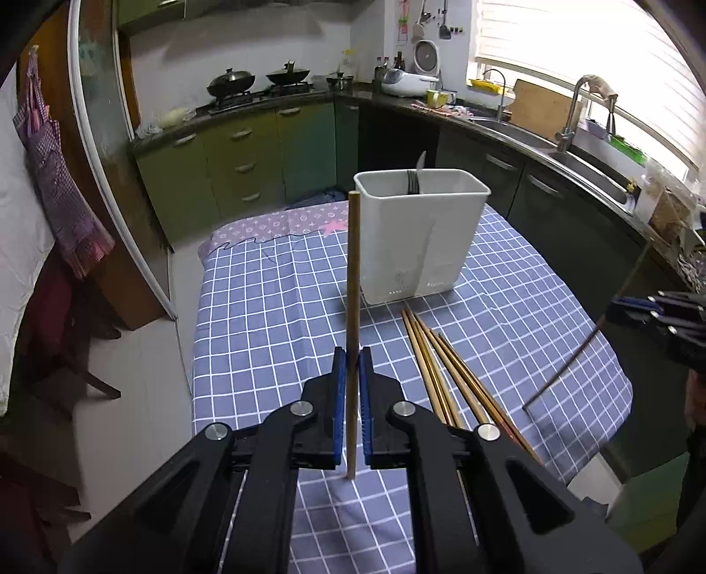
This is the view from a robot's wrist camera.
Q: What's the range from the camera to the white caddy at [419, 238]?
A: 28cm.
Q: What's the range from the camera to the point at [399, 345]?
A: 31cm.
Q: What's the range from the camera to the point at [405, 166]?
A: 124cm.
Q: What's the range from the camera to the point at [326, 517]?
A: 18cm.
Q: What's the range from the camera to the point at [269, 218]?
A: 50cm.
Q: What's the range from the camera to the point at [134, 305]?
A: 106cm.
